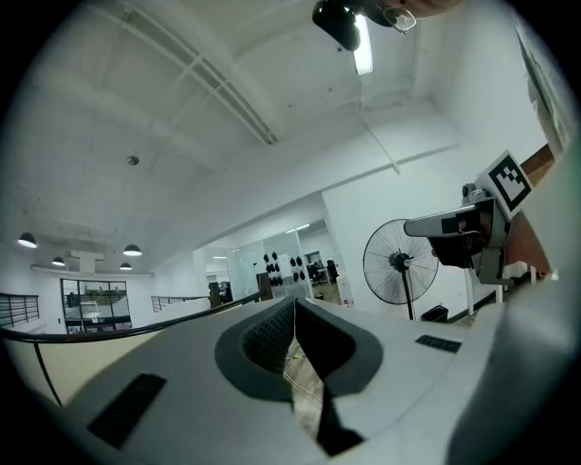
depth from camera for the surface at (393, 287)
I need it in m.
1.05
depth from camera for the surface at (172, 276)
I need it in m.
3.67
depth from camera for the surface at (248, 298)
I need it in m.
1.60
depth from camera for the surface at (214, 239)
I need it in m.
2.62
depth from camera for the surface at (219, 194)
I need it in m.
2.57
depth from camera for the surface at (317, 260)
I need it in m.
5.62
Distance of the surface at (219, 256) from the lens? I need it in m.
4.32
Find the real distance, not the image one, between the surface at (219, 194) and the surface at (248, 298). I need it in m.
2.09
